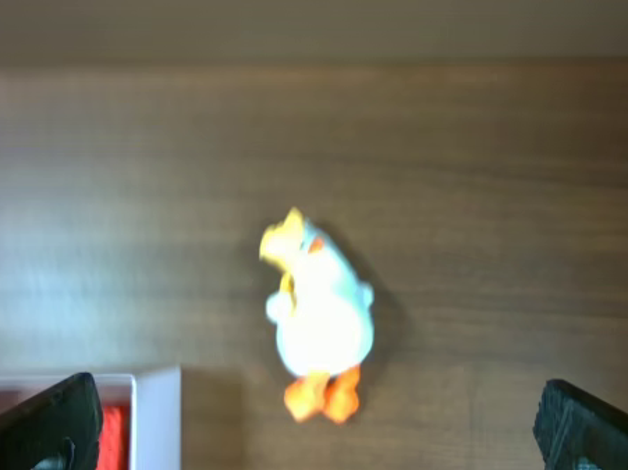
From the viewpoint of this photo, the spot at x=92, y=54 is 42.8 cm away.
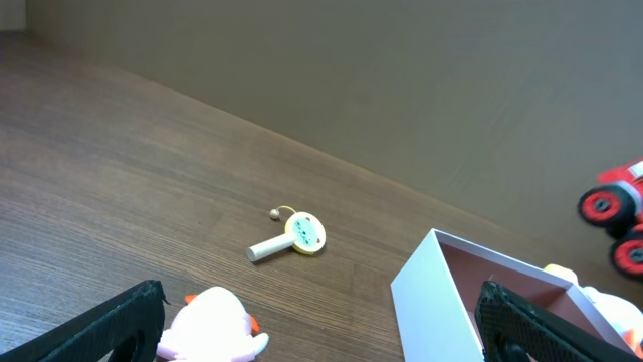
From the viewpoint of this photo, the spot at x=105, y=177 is 34.0 cm away.
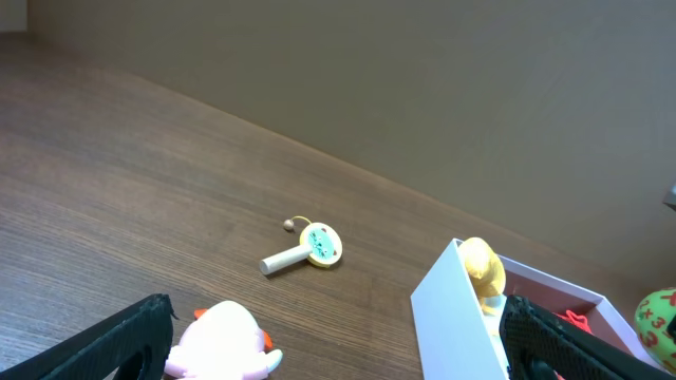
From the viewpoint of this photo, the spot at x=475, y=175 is 61.7 cm away.
